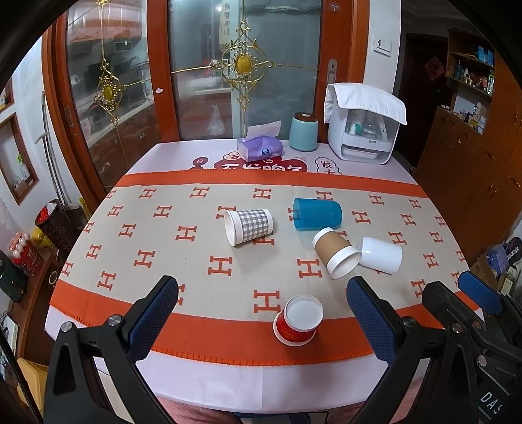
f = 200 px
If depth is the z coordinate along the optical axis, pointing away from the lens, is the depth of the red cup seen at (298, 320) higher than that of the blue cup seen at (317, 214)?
no
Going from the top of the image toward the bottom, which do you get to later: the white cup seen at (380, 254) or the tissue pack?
the white cup
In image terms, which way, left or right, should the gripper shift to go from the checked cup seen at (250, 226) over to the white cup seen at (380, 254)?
right
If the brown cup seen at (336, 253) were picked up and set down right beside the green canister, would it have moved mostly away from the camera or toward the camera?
away from the camera
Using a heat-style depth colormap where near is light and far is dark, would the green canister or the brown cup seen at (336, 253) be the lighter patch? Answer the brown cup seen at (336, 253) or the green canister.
the brown cup
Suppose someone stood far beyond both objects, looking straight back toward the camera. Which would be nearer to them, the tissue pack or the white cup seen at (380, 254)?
the tissue pack
